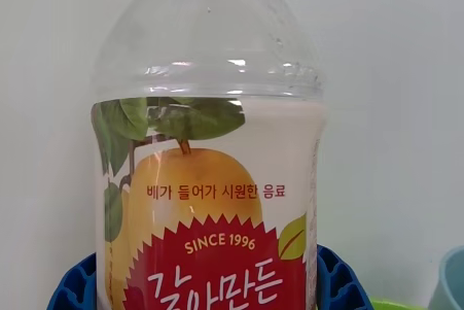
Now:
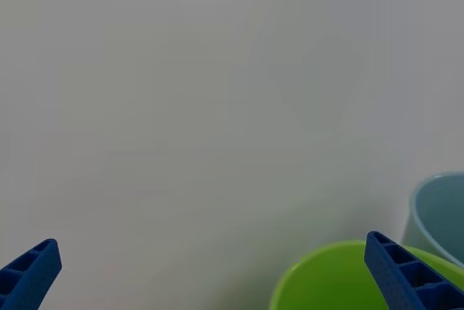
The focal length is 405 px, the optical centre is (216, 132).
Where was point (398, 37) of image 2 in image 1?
[423, 103]
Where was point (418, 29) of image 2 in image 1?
[442, 97]
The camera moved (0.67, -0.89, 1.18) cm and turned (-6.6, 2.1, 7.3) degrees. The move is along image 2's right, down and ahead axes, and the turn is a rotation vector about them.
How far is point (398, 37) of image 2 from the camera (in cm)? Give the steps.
Same point in image 1: (423, 103)
Lens distortion: small
Without the rotation = (423, 103) rotated by (6.6, -2.1, -7.3) degrees = (400, 31)
Shift in y = 31 - 37 = -6 px, too small to triangulate
Depth ≈ 40.1 cm
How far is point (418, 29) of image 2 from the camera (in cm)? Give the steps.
Same point in image 1: (442, 97)
Lens distortion: small
Without the rotation = (442, 97) rotated by (6.6, -2.1, -7.3) degrees = (418, 23)
Shift in y = 23 - 29 = -6 px, too small to triangulate
Depth ≈ 41.1 cm
